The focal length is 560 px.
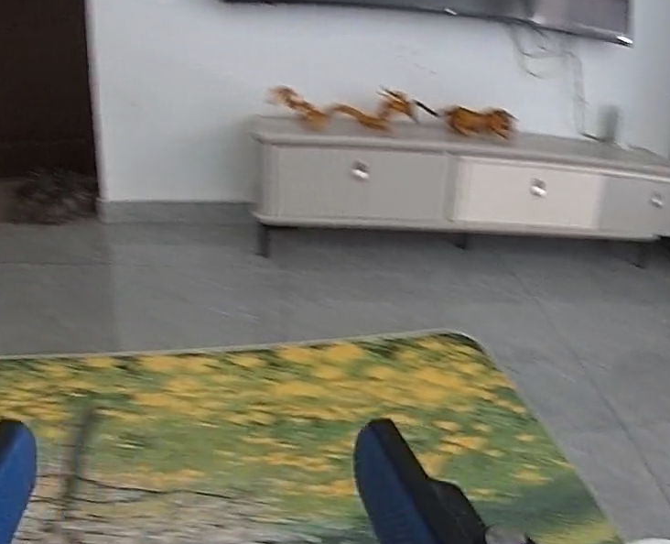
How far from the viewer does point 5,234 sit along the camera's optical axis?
187.8 centimetres

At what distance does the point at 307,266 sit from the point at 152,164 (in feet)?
2.327

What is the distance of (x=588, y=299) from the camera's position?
1.748 meters

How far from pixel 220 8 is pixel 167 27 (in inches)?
7.67

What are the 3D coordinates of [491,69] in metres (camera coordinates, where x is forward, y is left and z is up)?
(1.932, -0.609, 0.729)

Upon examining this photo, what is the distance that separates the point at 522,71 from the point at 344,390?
1834 mm

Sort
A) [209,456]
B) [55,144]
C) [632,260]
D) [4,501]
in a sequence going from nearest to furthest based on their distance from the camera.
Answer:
1. [4,501]
2. [209,456]
3. [632,260]
4. [55,144]

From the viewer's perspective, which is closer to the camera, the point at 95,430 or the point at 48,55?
the point at 95,430

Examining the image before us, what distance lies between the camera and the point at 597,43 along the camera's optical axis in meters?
1.932

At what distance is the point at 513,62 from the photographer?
1.935 meters

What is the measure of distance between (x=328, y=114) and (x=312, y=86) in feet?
0.426

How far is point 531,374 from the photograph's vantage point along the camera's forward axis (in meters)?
1.347

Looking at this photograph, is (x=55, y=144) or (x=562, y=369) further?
(x=55, y=144)

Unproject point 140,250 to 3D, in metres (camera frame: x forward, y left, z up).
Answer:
(1.830, 0.658, 0.075)

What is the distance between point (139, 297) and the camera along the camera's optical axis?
152.9 centimetres

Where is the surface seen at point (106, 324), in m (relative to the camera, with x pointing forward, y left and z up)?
(1.386, 0.596, -0.140)

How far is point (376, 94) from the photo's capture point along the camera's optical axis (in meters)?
1.920

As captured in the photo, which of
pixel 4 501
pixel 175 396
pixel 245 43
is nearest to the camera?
pixel 4 501

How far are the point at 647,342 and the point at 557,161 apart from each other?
2.190 ft

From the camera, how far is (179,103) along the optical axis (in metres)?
1.875

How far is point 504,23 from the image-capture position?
1.834 m

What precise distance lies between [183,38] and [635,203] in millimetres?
1747

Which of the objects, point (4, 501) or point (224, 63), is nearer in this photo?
point (4, 501)
